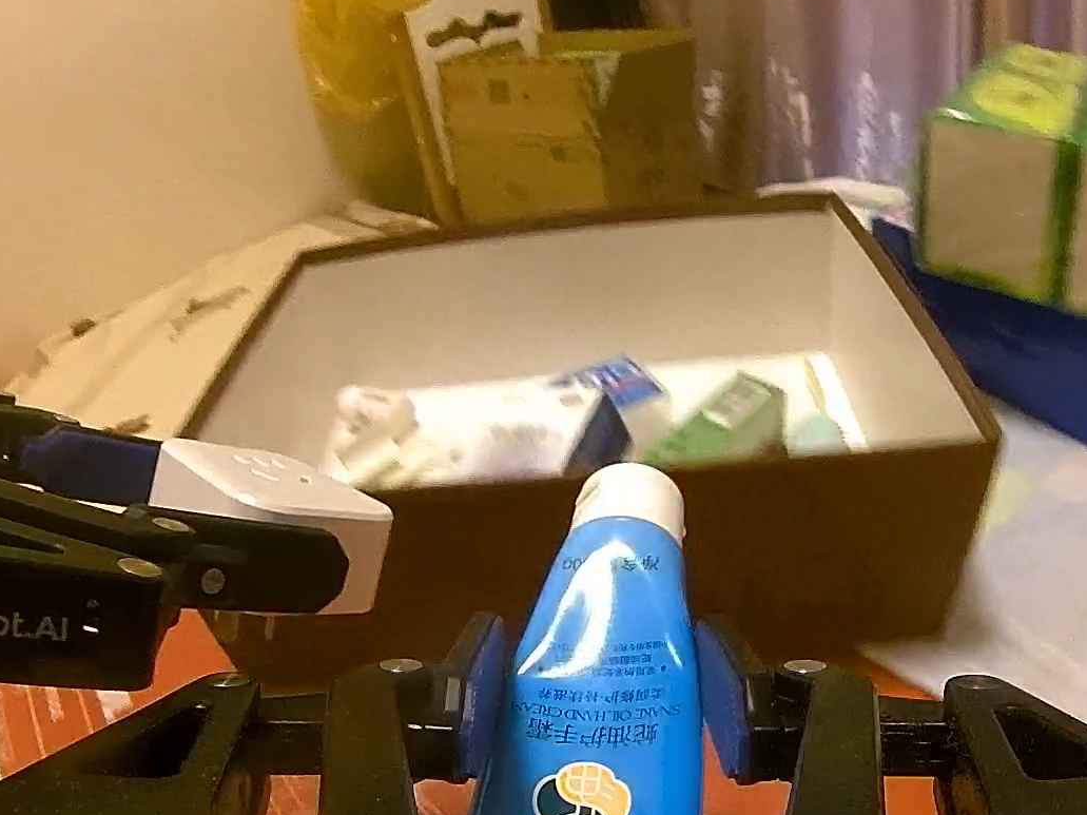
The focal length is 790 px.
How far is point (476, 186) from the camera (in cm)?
141.1
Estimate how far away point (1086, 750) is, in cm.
6.9
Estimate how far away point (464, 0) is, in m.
1.371
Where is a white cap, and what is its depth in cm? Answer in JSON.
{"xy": [626, 495], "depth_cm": 16.8}
